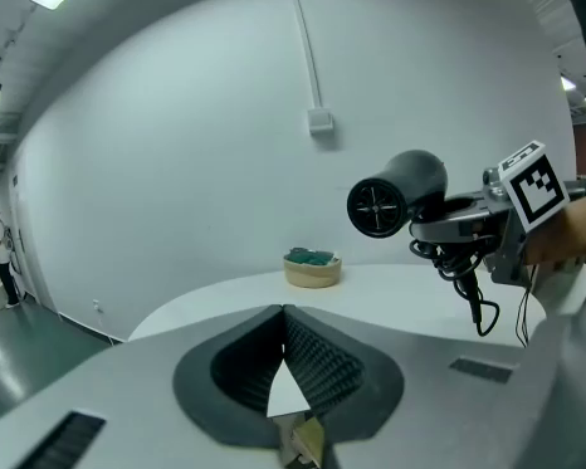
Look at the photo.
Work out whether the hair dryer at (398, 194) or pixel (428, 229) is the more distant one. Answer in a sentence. Pixel (428, 229) is more distant.
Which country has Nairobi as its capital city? Kenya
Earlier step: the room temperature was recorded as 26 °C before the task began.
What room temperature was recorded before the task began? The recorded room temperature was 26 °C.
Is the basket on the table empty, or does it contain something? The basket contains something green.
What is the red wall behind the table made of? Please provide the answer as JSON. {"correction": "The wall behind the table is white, not red.", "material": "cannot be determined from the photo"}
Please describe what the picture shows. The picture shows a view past a dark gripper towards a white table bearing a small basket, while another gripper on the right holds a hair dryer with a dangling cord in front of a plain wall.
